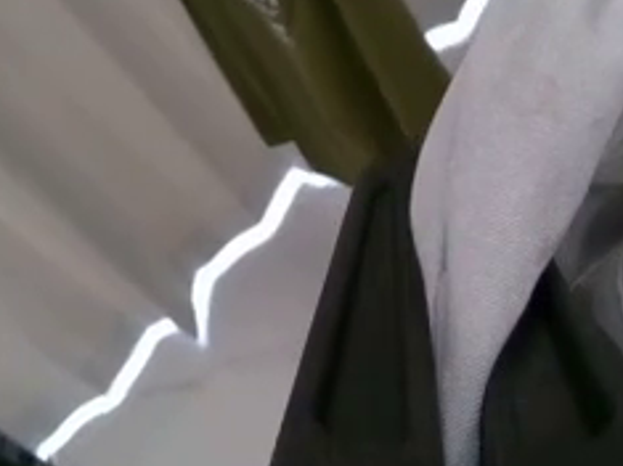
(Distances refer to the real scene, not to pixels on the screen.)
Going straight from the spot at x=250, y=419 to the spot at x=157, y=109 covers 0.53 m.
The direct distance between the spot at x=269, y=316 and the spot at x=102, y=144 works out to 0.41 m.
Measured from the camera, the closer of the spot at x=125, y=62 and the spot at x=200, y=221 is the spot at x=125, y=62.
